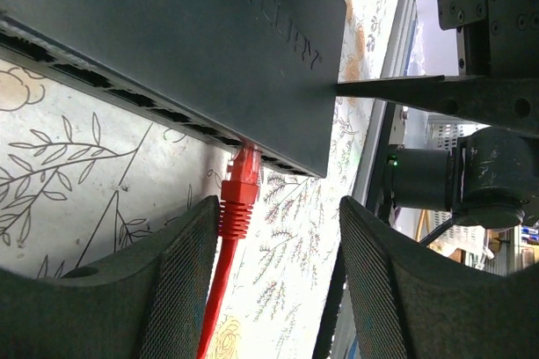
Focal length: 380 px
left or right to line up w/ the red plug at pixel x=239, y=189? Left
